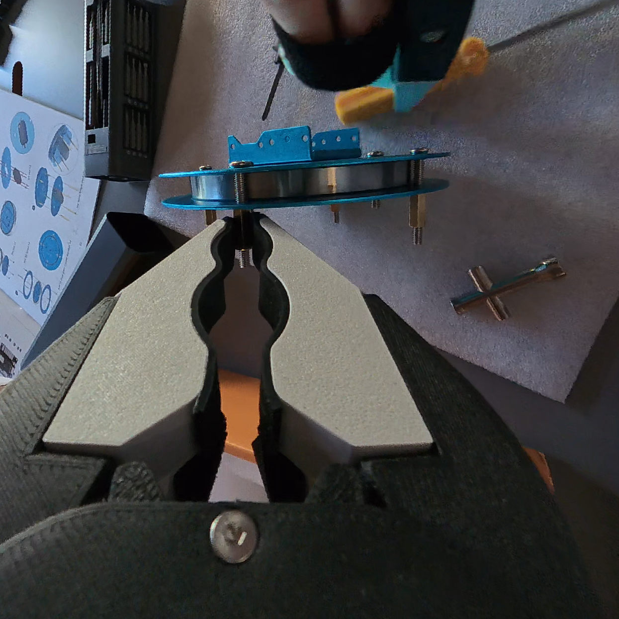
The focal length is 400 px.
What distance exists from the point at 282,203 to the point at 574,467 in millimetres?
183

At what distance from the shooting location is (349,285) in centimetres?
10.2

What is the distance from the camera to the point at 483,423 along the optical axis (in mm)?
76

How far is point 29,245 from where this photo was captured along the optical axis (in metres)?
0.362

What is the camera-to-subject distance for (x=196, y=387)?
0.242ft

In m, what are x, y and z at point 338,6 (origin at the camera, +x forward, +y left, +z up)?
(0.104, -0.008, 0.085)

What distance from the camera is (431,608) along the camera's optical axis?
0.052 metres

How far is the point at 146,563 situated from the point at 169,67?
31.3 cm

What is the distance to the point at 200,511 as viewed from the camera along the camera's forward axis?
0.055 meters

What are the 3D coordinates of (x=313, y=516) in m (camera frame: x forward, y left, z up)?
(0.057, 0.001, -0.026)

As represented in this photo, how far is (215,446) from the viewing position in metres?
0.196

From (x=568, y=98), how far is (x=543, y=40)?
0.028 metres

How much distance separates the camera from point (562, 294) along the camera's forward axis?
197 mm

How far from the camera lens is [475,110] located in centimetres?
19.4

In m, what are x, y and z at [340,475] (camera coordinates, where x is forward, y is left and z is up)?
(0.065, -0.003, -0.024)
